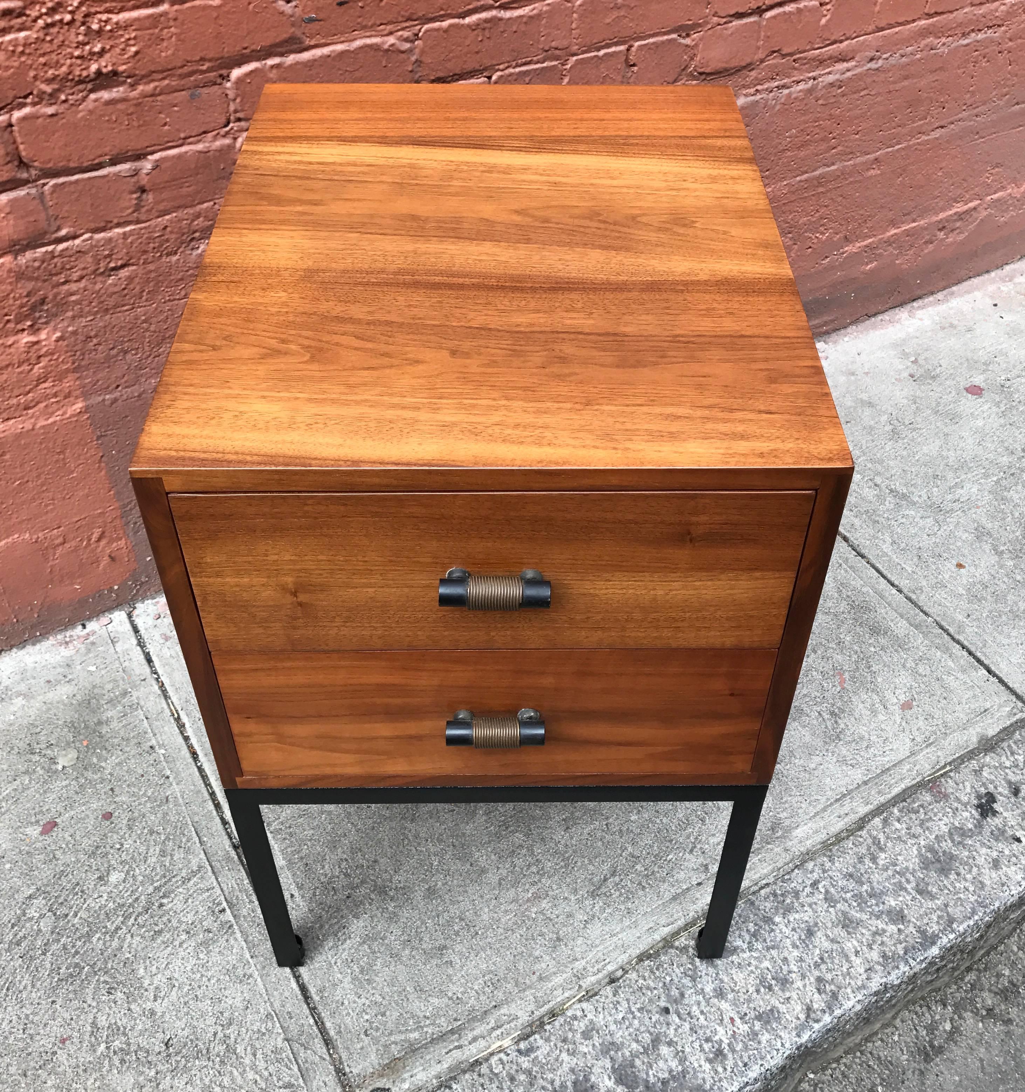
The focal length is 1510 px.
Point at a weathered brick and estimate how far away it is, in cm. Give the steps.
Position in the image: (117, 126)
Endpoints: (19, 143), (226, 106)
Span in pixels = sqrt((226 - 19)**2 + (143 - 106)**2) = 210 px
Physical span ~ 19.3 cm
Depth = focal length * physical span / span in pixels = 1510 * 19.3 / 210 = 138.8 cm
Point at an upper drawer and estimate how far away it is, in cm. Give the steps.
Position in the image: (489, 535)
Endpoints: (188, 566), (795, 566)
Span in pixels = 795 - 188 = 607 px
Physical span ~ 41.3 cm
Depth = focal length * physical span / span in pixels = 1510 * 41.3 / 607 = 102.7 cm
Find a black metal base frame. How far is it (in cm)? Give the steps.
Position in the image: (496, 794)
Endpoints: (238, 838), (753, 833)
Span in pixels = sqrt((753 - 238)**2 + (838 - 833)**2) = 515 px
Physical span ~ 41.1 cm
Depth = focal length * physical span / span in pixels = 1510 * 41.1 / 515 = 120.5 cm
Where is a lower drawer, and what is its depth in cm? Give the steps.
Position in the image: (432, 688)
Endpoints: (232, 719), (760, 714)
Span in pixels = sqrt((760 - 232)**2 + (719 - 714)**2) = 528 px
Physical span ~ 39.3 cm
Depth = focal length * physical span / span in pixels = 1510 * 39.3 / 528 = 112.4 cm
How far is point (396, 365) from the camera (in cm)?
104.2
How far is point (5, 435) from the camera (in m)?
1.496
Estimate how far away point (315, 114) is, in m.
1.297
